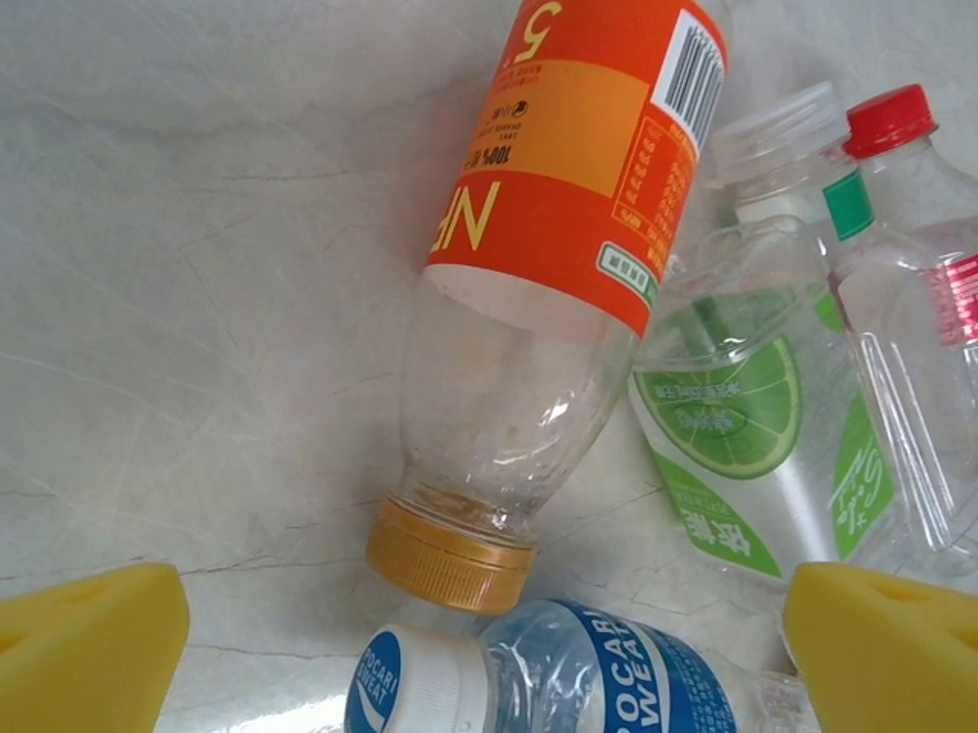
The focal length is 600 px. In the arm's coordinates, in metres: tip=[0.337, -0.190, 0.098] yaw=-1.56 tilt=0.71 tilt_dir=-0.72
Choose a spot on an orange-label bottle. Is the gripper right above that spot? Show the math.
Orange-label bottle: pixel (578, 167)
Going straight down, the gripper lands at: (371, 533)
Error right in the picture ≈ 0.034 m
Error up in the picture ≈ 0.081 m
Picture right, in the arm's axes = (cos(yaw), sin(yaw)) = (cos(-1.56), sin(-1.56)) = (0.011, -1.000)
Picture up, in the arm's axes = (-sin(yaw), cos(yaw)) = (1.000, 0.011)
Move = error right × picture right + error up × picture up = 0.034 × (0.011, -1.000) + 0.081 × (1.000, 0.011) = (0.081, -0.033) m
New position = tip + move = (0.337, -0.190) + (0.081, -0.033) = (0.418, -0.223) m
Distance to move = √(0.081² + (-0.033)²) = 0.087 m
Lined up (within 0.02 m)? 0.087 ≥ 0.02, so no
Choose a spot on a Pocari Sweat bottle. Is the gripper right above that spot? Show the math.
Pocari Sweat bottle: pixel (558, 665)
Going straight down, the gripper lands at: (371, 533)
Error right in the picture ≈ 0.041 m
Error up in the picture ≈ -0.032 m
Picture right, in the arm's axes = (cos(yaw), sin(yaw)) = (cos(-1.56), sin(-1.56)) = (0.011, -1.000)
Picture up, in the arm's axes = (-sin(yaw), cos(yaw)) = (1.000, 0.011)
Move = error right × picture right + error up × picture up = 0.041 × (0.011, -1.000) + (-0.032) × (1.000, 0.011) = (-0.032, -0.041) m
New position = tip + move = (0.337, -0.190) + (-0.032, -0.041) = (0.305, -0.231) m
Distance to move = √((-0.032)² + (-0.041)²) = 0.052 m
Lined up (within 0.02 m)? 0.052 ≥ 0.02, so no
